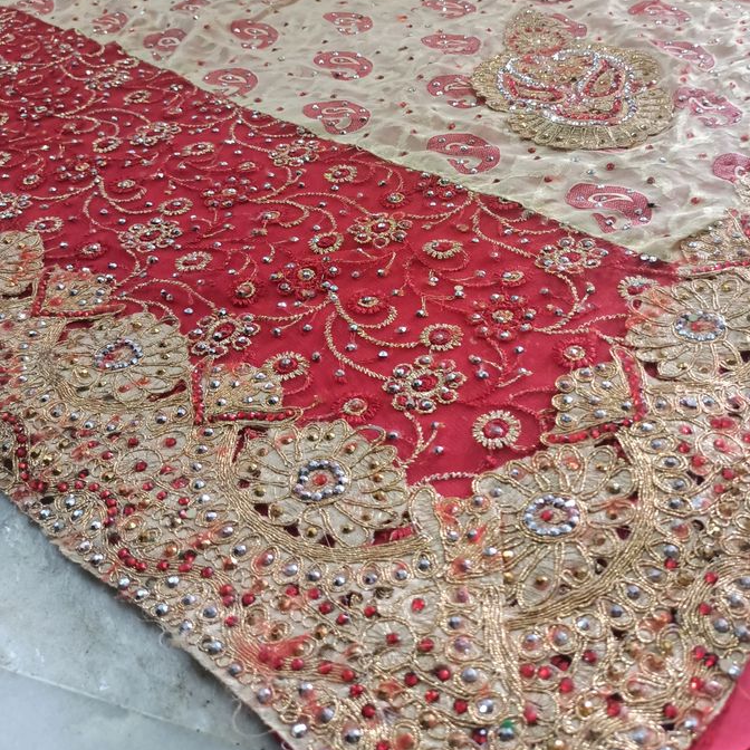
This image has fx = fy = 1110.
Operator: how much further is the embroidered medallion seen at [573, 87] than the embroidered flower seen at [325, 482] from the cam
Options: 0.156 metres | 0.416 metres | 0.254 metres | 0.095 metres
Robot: 0.254 metres
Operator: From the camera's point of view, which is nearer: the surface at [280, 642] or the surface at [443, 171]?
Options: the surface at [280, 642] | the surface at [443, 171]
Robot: the surface at [280, 642]
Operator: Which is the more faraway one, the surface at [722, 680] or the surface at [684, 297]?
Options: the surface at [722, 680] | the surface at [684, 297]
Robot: the surface at [684, 297]
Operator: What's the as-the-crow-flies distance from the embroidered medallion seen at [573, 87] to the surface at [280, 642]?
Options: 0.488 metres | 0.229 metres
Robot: 0.488 metres
